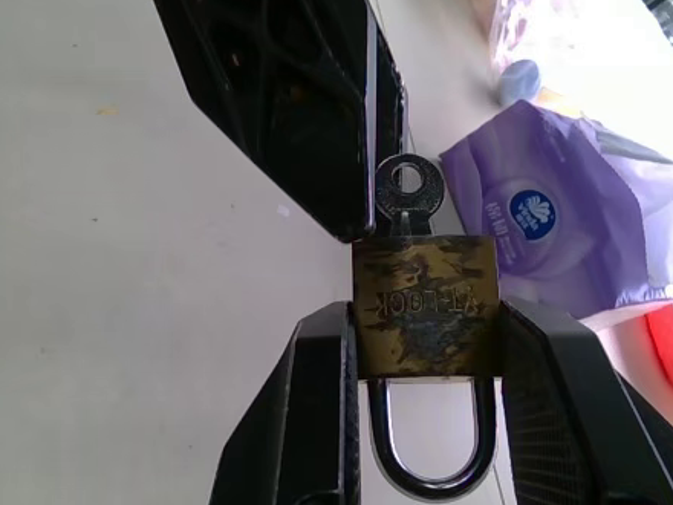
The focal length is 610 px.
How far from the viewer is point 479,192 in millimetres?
314

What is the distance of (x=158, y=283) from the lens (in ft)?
0.645

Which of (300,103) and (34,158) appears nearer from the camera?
(300,103)

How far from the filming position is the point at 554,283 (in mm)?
286

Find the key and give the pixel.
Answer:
[407, 198]

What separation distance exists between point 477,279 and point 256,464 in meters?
0.050

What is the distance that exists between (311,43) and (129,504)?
136 millimetres

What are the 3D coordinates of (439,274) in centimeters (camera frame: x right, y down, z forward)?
(1.7, 0.4, 9.7)

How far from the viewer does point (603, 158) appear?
28.9 cm

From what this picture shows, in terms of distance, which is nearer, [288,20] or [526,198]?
[288,20]

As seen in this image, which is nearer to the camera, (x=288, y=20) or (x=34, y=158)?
(x=288, y=20)

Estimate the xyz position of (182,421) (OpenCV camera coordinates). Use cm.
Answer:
(-4.7, 5.2, 18.3)

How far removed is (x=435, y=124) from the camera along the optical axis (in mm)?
351

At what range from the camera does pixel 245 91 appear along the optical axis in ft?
0.304

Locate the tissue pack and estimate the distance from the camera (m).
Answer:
(571,227), 0.284 m

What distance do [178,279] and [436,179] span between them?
121 millimetres

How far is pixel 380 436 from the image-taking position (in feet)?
0.326

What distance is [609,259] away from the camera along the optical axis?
10.90 inches

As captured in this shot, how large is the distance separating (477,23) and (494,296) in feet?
1.294
